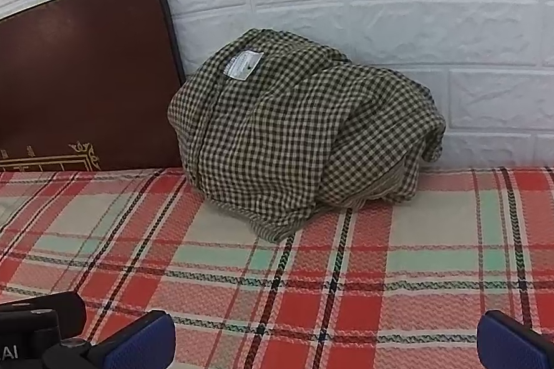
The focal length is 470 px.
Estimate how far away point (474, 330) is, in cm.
32.2
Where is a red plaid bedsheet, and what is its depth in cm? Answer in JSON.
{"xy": [342, 331], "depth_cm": 34.5}
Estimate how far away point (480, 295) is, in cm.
34.4
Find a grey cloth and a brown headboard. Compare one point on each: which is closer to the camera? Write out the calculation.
Grey cloth: at (314, 131), depth ≈ 39.7 cm
Brown headboard: at (72, 81), depth ≈ 53.8 cm
Depths: 39.7 < 53.8
Closer: grey cloth
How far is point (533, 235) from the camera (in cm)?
38.1
